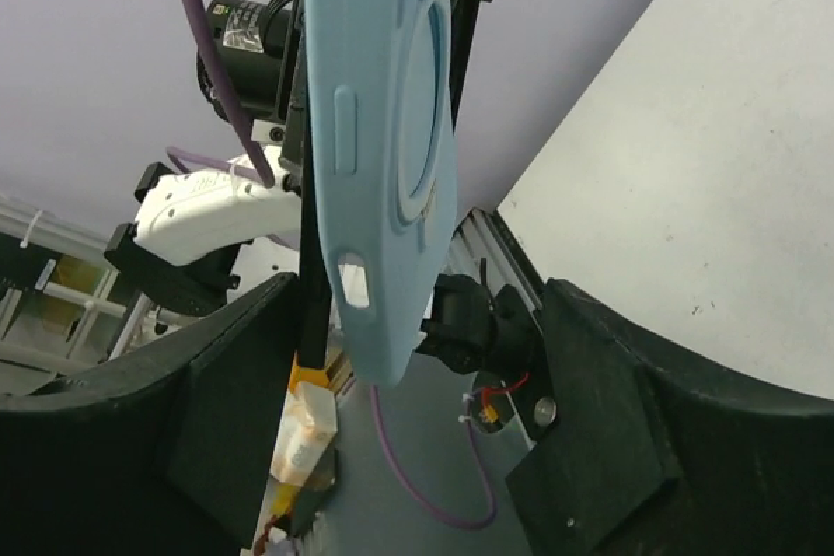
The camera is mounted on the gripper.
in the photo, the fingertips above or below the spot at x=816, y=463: Above.
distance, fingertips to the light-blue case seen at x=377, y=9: 8.5 cm.
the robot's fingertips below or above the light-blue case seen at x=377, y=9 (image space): Below.
